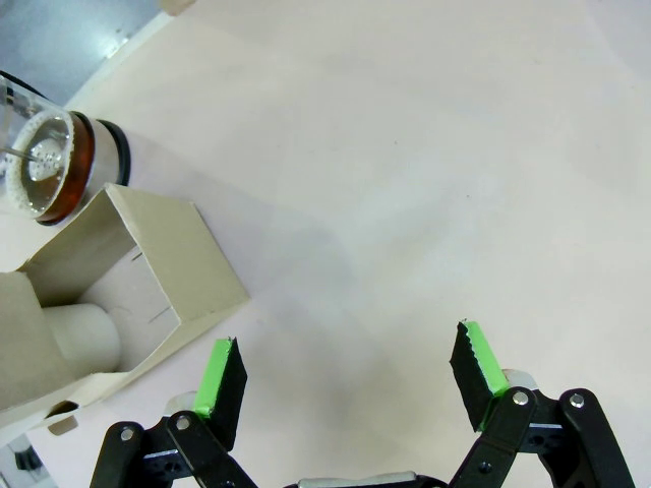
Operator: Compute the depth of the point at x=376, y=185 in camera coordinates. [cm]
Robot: It's roughly 23.8 cm from the lens.
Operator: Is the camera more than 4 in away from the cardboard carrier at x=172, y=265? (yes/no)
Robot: Yes.
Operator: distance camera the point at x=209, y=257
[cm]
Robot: 22.6 cm.
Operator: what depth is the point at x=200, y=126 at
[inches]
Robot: The depth is 10.2 in.
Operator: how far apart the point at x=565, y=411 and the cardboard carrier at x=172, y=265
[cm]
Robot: Just about 17.7 cm.
